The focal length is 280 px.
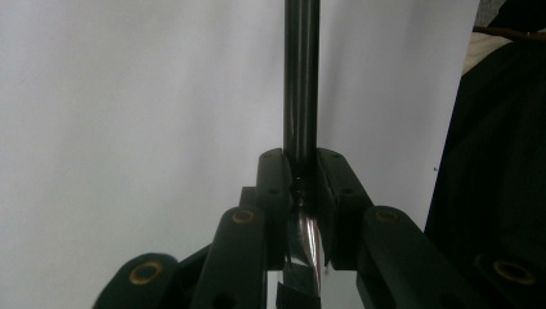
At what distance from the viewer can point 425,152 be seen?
17.8 cm

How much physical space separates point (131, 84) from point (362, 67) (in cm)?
15.1

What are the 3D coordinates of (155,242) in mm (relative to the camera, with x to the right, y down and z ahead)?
(-71, 53, 168)

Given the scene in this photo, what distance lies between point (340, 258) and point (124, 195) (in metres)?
0.146

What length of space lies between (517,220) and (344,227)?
0.650ft

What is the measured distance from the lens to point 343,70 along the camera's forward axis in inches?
7.25

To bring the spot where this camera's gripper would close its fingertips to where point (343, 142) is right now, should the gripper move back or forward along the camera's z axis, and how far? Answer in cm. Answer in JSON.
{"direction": "forward", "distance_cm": 6.4}

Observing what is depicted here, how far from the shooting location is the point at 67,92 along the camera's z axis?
0.177 meters

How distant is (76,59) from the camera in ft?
0.590

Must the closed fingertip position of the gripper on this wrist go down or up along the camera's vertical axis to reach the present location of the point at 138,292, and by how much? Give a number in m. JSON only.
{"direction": "down", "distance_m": 0.018}

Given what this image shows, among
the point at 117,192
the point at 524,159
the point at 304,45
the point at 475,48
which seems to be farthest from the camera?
the point at 475,48

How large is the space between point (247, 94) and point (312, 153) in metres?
0.102

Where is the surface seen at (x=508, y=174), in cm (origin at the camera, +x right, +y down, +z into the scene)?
(16.9, 1.4, 20.0)

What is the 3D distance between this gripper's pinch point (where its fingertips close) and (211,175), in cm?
7.7

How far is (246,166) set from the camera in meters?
0.175

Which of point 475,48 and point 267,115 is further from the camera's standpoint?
point 475,48

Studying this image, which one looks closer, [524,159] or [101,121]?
[101,121]

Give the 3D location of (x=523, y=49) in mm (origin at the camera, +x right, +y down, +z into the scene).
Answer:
(215, -90, 238)

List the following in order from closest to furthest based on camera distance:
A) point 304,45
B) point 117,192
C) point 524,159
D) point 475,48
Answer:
point 304,45
point 117,192
point 524,159
point 475,48

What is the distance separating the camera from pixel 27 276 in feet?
0.537

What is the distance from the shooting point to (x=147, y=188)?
172mm

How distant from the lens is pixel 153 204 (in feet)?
0.560

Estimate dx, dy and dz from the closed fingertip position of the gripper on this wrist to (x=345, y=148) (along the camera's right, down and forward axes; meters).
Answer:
(0.036, -0.011, 0.064)

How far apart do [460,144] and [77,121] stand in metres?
0.276

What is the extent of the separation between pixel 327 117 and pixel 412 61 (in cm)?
7.1

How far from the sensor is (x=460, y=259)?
21.3cm

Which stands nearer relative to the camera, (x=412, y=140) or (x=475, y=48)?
(x=412, y=140)
